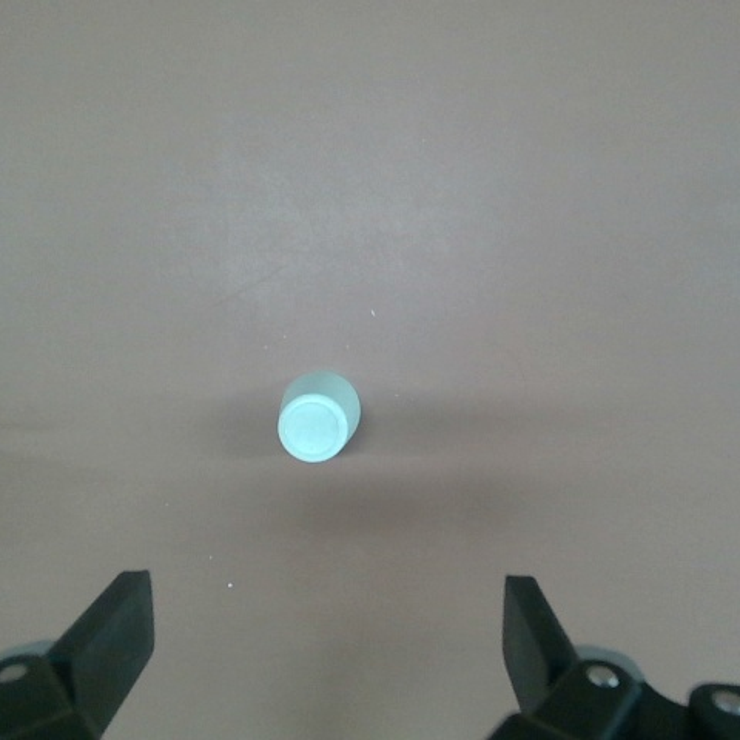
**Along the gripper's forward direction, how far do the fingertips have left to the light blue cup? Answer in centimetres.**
31.7cm

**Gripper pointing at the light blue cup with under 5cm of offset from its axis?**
yes

